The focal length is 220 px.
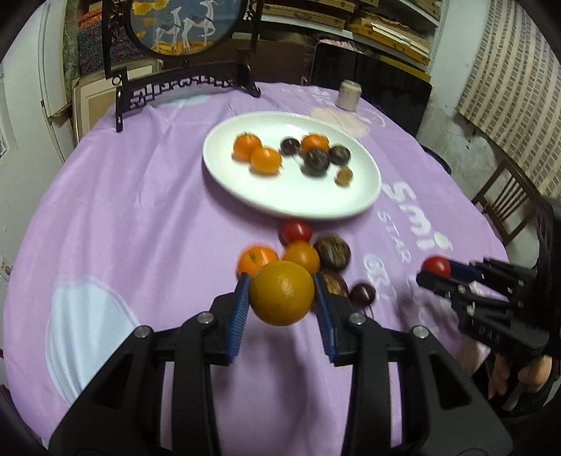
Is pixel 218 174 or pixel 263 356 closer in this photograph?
pixel 263 356

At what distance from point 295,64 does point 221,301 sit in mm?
1334

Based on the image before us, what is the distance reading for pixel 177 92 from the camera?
444 millimetres

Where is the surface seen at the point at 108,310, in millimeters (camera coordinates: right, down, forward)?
(-157, 81, 138)

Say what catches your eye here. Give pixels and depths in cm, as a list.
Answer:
- purple-clothed table [140,210]: 21.8 cm
- round orange citrus fruit [281,293]: 10.1 cm

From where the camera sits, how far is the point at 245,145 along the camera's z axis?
0.275m

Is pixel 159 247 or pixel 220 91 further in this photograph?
pixel 220 91

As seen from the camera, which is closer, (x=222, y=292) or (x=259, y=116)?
(x=222, y=292)

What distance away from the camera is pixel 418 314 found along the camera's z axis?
0.189 meters

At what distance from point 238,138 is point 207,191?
0.088 meters

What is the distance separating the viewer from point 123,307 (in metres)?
0.144

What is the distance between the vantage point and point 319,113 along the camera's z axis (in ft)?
1.623

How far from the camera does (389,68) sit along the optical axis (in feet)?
3.294

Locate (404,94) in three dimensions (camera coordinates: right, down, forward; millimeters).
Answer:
(884, -914, 1145)

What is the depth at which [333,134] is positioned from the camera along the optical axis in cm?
36.3

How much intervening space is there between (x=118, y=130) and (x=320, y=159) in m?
0.429

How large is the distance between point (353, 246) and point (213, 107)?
17.13 inches

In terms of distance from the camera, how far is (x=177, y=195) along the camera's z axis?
0.235 metres
